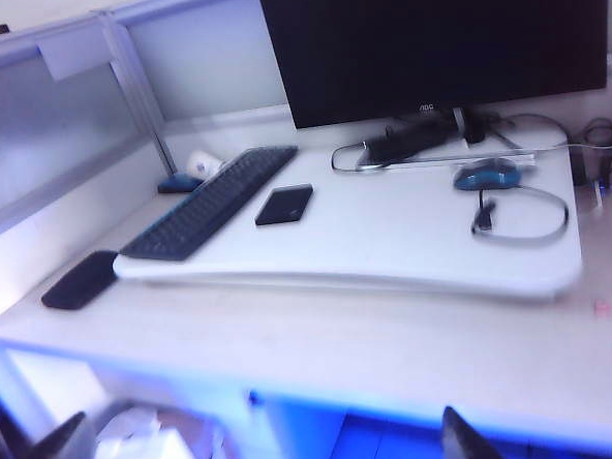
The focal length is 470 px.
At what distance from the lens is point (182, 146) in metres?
1.228

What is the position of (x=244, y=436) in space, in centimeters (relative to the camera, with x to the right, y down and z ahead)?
(-13.2, 44.5, 101.3)

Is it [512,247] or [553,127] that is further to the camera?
[553,127]

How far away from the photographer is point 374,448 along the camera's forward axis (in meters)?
1.263

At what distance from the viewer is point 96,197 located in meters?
1.074

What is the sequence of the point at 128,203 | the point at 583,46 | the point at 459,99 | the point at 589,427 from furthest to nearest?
the point at 128,203 > the point at 459,99 > the point at 583,46 > the point at 589,427

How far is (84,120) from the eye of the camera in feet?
3.534

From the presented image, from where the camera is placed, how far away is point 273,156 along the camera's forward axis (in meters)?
1.042

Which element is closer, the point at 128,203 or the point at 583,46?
the point at 583,46

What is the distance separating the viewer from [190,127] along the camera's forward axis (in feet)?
3.890

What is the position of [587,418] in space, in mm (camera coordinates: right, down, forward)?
(260, 174, 431)

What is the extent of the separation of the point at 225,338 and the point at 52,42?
0.740 metres

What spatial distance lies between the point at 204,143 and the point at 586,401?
0.992 meters

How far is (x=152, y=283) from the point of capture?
2.786ft

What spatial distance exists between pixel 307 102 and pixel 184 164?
18.73 inches

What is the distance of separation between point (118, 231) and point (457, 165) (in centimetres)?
75.3

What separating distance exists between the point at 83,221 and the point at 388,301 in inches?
28.74

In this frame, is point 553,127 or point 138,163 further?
point 138,163

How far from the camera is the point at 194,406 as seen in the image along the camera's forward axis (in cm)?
96.8

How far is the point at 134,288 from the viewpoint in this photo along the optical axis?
85.1cm

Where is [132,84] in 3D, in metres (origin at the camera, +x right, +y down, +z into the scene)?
(-0.422, -0.354, 1.160)

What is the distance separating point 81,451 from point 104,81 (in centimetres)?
118.3

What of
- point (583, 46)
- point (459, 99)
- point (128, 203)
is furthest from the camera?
point (128, 203)
